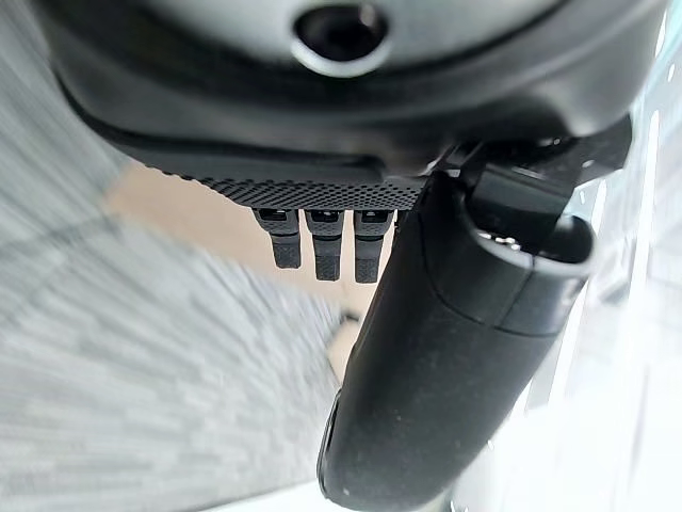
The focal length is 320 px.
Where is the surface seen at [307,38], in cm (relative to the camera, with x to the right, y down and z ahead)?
(-0.6, -2.9, 4.0)

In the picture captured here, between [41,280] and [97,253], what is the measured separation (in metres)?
0.110

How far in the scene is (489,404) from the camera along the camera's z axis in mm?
63

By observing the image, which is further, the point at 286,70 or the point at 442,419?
the point at 442,419

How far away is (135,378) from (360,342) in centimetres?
110.7

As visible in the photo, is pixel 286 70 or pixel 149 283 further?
pixel 149 283

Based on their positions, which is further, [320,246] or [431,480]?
[320,246]

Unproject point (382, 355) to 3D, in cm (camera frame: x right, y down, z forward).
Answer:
(0.5, 1.7, 6.5)

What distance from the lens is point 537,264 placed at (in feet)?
0.162

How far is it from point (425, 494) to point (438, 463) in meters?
0.013

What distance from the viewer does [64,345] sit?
0.721m

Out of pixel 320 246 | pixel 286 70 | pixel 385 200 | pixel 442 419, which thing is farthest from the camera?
pixel 320 246

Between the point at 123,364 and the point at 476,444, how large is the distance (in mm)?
1064

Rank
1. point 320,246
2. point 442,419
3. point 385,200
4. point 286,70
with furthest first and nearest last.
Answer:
1. point 320,246
2. point 385,200
3. point 442,419
4. point 286,70

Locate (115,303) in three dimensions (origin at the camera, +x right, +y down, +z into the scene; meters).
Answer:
(-0.592, 0.082, 0.794)

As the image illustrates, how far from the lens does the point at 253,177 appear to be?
0.063 metres

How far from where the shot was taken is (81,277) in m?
0.701

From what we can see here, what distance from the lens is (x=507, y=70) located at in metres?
0.041

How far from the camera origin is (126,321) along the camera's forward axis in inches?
32.94

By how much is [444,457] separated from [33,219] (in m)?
0.811

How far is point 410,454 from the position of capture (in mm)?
73

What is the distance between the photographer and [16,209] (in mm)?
560

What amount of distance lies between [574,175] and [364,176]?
34mm
